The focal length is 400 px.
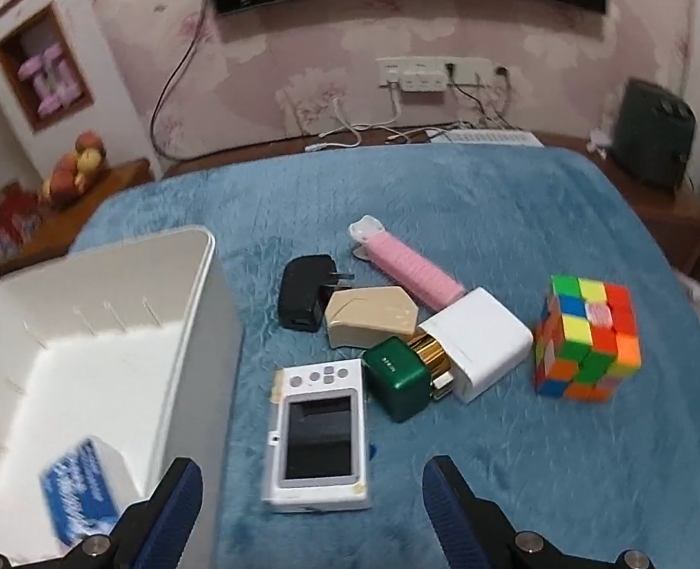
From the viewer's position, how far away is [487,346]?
0.226 meters

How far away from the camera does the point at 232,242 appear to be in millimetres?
369

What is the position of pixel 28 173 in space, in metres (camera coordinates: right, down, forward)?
(-2.013, -0.845, 1.876)

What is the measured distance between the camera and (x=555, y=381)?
0.714 ft

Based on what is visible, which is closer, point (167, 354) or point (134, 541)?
point (134, 541)

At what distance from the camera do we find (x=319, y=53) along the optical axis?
1.014 meters

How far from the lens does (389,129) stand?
46.06 inches

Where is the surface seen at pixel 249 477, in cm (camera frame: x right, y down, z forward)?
(-5.9, 11.4, 21.1)

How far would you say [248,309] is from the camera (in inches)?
12.07

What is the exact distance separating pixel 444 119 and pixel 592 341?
1.122 metres

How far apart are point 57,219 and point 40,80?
528mm

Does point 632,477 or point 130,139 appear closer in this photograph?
point 632,477

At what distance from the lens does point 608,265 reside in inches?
11.92

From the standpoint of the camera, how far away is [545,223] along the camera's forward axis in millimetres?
345

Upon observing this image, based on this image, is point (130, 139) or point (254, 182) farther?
point (130, 139)

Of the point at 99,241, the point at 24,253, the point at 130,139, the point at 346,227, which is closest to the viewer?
the point at 346,227

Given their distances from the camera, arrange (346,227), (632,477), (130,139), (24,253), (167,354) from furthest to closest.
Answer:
(130,139), (24,253), (346,227), (167,354), (632,477)

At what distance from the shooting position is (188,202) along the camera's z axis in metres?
0.438

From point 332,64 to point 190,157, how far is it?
0.571 meters

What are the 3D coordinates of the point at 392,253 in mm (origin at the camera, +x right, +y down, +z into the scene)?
(32, -24, 299)

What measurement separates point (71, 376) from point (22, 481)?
10.3 cm

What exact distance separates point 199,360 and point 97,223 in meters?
0.383

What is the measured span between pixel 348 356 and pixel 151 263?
155 millimetres
